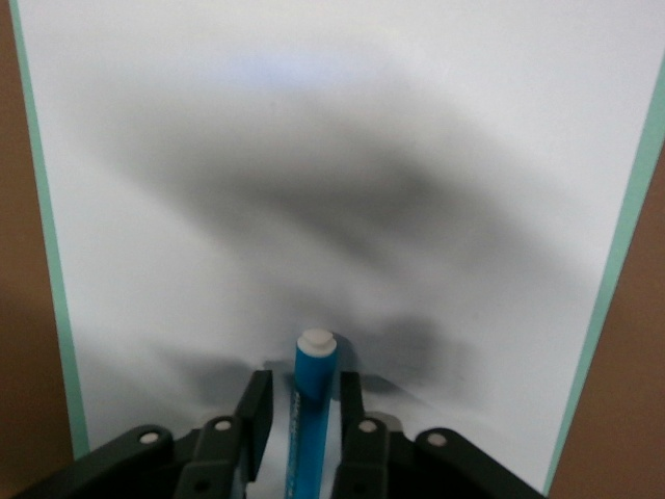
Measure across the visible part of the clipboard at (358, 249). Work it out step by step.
Physical span ~ 22.2 cm
Opposite edges: (48, 249), (623, 249)
Span in pixels = 623 - 48 = 575 px
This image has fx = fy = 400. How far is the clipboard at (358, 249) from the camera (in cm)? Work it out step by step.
Depth = focal length * physical span / span in pixels = 400 * 22.2 / 575 = 15.4 cm
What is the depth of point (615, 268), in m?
0.148
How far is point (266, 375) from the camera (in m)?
0.154
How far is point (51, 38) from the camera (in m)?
0.137
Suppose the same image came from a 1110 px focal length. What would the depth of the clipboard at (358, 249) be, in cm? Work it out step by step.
Depth = focal length * physical span / span in pixels = 1110 * 22.2 / 575 = 42.9 cm
